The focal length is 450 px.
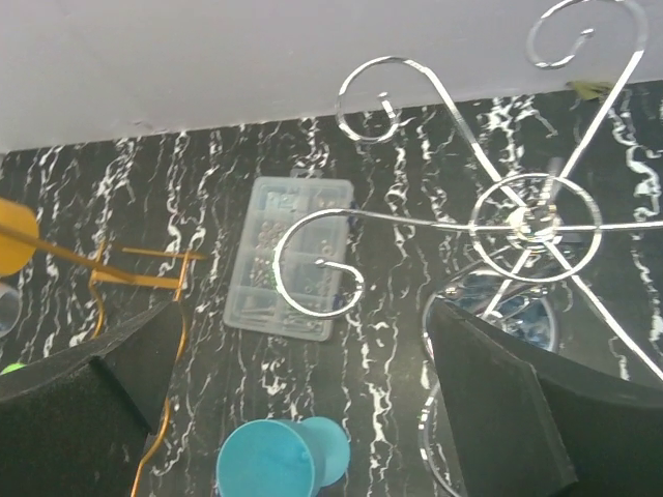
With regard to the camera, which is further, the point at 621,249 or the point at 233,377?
the point at 233,377

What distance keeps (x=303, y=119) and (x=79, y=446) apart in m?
0.63

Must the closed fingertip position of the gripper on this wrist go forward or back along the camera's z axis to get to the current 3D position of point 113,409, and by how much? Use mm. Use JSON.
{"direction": "back", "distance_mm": 54}

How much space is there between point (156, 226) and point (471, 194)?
451 mm

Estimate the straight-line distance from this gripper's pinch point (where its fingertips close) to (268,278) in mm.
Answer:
420

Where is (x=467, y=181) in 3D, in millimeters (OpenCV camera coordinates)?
(171, -84, 574)

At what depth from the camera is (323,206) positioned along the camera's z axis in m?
0.56

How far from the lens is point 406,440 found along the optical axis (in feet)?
1.63

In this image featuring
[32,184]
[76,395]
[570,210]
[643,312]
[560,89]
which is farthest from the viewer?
[32,184]

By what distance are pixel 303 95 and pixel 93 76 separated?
29.4 cm

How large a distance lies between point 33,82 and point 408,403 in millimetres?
677

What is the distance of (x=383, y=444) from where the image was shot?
0.50 m

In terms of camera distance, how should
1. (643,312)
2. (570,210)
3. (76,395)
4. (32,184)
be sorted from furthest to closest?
(32,184) > (570,210) > (643,312) > (76,395)

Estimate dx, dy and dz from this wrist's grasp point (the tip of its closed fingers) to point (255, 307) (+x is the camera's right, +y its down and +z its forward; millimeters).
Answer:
(-79, 53, 399)

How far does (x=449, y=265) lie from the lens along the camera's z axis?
54.6 cm

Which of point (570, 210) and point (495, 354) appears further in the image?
point (570, 210)

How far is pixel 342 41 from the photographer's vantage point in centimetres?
53.5

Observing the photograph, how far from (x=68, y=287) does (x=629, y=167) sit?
2.560 feet

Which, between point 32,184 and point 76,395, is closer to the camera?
point 76,395

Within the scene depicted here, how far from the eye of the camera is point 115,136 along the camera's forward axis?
2.443 feet

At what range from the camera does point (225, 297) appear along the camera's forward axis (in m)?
0.60

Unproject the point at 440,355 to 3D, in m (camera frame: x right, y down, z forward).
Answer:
(0.033, 0.033, 0.137)

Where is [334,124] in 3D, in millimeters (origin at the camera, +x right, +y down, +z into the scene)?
(3, -178, 649)

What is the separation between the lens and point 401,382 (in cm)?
51.7

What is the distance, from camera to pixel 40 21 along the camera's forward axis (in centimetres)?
52.5

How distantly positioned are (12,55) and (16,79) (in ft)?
0.19

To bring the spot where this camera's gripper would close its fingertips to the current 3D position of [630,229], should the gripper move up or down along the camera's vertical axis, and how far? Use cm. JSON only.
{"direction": "up", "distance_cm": 4.0}
